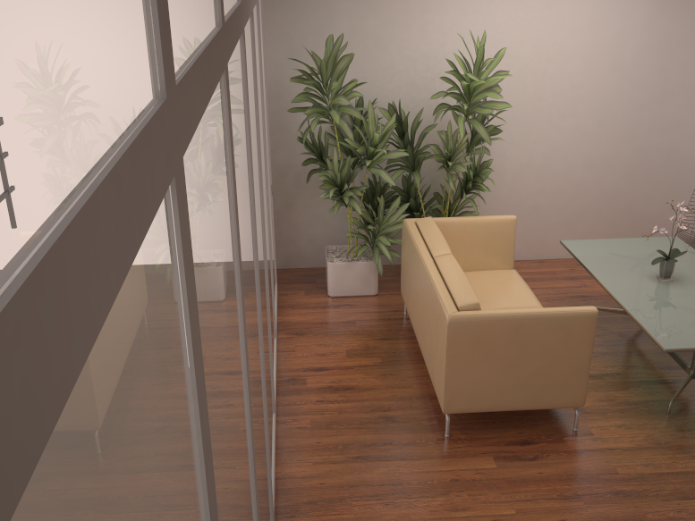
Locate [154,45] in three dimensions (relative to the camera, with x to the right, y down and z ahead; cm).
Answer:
(-23, -26, 97)

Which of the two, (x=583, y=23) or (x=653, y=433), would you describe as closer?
(x=653, y=433)

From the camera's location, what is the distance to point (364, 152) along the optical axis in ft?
19.8

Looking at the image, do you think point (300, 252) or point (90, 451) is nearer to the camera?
point (90, 451)

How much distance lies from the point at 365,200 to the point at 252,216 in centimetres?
358

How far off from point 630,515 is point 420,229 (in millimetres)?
2492

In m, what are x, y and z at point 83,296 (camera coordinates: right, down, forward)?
(-0.19, 0.03, 0.56)

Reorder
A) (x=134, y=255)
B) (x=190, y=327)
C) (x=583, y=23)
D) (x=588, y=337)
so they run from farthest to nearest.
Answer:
(x=583, y=23) → (x=588, y=337) → (x=190, y=327) → (x=134, y=255)

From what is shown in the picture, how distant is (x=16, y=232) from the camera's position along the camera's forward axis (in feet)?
1.48

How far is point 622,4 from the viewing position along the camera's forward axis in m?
6.66

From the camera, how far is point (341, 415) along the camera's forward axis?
4.89 metres

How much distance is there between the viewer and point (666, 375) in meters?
5.34

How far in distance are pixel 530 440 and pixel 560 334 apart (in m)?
0.67

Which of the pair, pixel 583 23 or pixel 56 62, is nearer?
pixel 56 62

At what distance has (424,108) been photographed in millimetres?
6837

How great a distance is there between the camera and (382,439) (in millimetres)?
4648

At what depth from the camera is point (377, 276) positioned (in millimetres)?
6623

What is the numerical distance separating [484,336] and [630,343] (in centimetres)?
189

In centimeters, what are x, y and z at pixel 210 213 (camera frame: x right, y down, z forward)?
(-27, -9, 154)

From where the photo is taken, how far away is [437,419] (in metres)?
4.85

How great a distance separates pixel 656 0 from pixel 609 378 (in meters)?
3.30

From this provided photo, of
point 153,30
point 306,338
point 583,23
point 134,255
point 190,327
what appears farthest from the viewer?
point 583,23

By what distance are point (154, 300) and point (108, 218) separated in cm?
24
